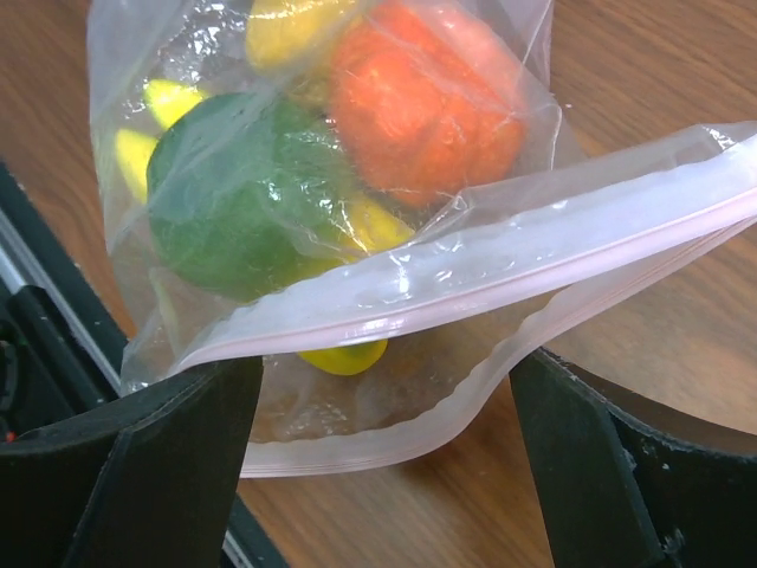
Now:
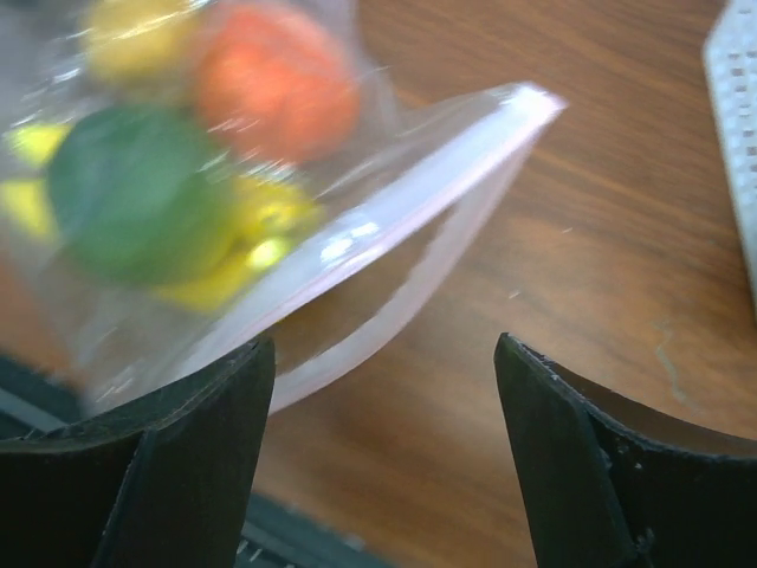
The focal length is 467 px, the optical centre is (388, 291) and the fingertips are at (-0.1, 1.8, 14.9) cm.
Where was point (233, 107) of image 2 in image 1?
[363, 126]
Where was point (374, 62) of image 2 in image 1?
[554, 94]
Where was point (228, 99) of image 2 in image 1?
[360, 116]
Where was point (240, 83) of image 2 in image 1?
[377, 100]
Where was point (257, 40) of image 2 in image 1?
[407, 51]
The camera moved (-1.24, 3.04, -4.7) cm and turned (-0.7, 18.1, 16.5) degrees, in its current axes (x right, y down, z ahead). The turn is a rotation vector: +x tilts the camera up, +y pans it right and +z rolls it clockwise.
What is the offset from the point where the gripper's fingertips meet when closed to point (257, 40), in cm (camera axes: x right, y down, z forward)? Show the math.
Match in image 1: (407, 51)
Lens distortion: small
Corrected for the turn = (407, 51) rotated by (0.7, -18.1, -16.5) degrees = (181, 55)
Shift in x = 181 - 257 = -76 px
Pixels from centre = 181 - 388 = -207 px
Depth = (focal length · move right - pixels from centre · move ahead) / shift = (467 · (-1.24) - (-207) · (-4.7)) / (-76) = (-579.08 - 972.9) / (-76) = -1551.98 / (-76) = 20.4 cm
Right of the camera ≈ -5.8 cm
Down from the camera ≈ -11.1 cm
From the fingertips = (right, down, depth) - fingertips = (-5.8, -11.1, 20.4) - (-0.1, 1.8, 14.9) = (-5.7, -12.9, 5.5) cm
Would closing now pinch that exact spot? no
